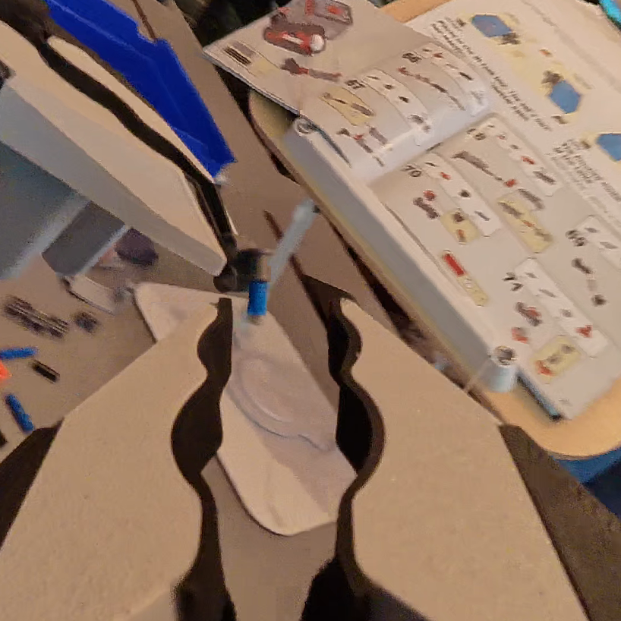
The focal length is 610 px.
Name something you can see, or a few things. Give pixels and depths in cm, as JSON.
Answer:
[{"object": "blue pin", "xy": [256, 296], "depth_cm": 15.6}, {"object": "instruction booklet", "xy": [538, 203], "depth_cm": 41.0}]

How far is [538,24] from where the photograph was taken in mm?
498

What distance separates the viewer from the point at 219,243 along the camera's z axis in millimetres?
157

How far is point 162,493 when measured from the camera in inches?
3.09

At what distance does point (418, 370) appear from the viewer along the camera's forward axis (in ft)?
0.35

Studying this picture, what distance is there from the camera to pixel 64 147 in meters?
0.15

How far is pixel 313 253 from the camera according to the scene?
32.40 inches

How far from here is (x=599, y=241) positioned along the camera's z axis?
404mm
